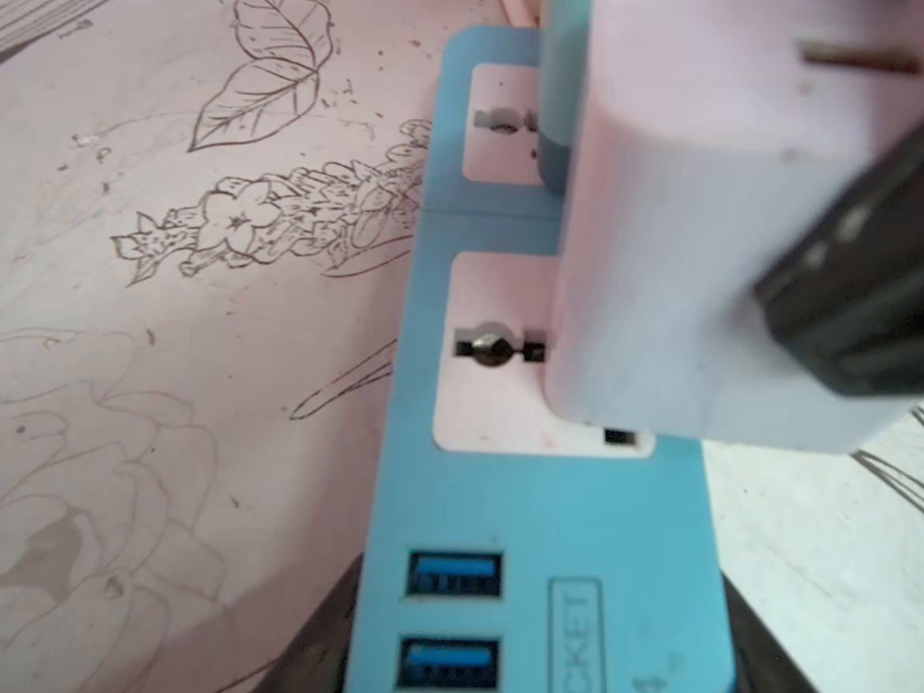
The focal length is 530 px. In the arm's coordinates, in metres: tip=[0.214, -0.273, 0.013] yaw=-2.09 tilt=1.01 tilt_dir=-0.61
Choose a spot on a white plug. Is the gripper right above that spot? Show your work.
White plug: pixel (705, 215)
Where the gripper would land: (538, 584)
Error right in the picture ≈ 0.006 m
Error up in the picture ≈ 0.025 m
Picture right, in the arm's axes = (cos(yaw), sin(yaw)) = (cos(-2.09), sin(-2.09)) = (-0.496, -0.868)
Picture up, in the arm's axes = (-sin(yaw), cos(yaw)) = (0.868, -0.496)
Move = error right × picture right + error up × picture up = 0.006 × (-0.496, -0.868) + 0.025 × (0.868, -0.496) = (0.019, -0.018) m
Goal = tip + move = (0.214, -0.273) + (0.019, -0.018) = (0.233, -0.291) m
Distance to move = √(0.019² + (-0.018)²) = 0.026 m
Lined up (within 0.02 m)? 0.026 ≥ 0.02, so no
